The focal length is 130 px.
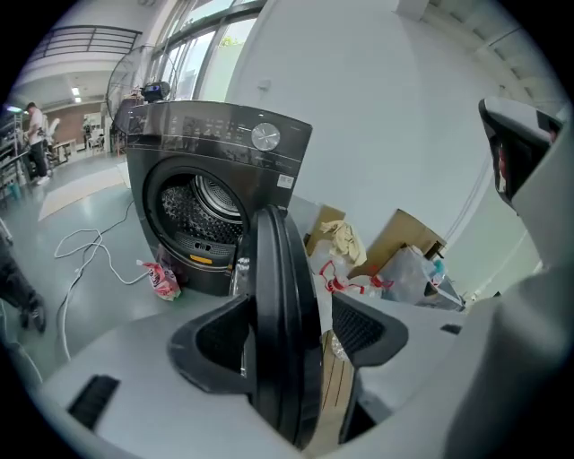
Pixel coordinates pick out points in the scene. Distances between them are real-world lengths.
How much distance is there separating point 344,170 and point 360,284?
2.614 ft

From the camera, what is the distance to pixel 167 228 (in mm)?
465

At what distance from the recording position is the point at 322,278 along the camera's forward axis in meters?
0.534

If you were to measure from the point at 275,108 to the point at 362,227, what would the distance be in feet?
3.879

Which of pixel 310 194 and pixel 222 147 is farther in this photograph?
pixel 310 194

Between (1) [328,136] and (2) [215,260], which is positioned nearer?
(2) [215,260]

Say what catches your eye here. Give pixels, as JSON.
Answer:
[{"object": "door", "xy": [273, 269]}]

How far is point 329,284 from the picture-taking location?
51.6 centimetres

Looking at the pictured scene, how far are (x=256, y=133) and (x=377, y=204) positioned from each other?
99.8 cm

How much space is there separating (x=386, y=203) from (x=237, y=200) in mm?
1031

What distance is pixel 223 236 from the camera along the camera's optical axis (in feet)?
1.852

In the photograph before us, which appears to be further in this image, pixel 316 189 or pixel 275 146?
pixel 316 189

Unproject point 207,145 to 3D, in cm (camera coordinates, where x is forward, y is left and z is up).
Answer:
(27.6, 20.0, 20.4)

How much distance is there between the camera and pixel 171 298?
1.755 ft

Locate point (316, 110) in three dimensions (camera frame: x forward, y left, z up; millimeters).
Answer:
(780, -196, 837)

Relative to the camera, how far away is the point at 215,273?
0.554 m

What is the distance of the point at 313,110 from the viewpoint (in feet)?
2.579

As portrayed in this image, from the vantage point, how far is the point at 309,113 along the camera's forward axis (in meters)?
0.803
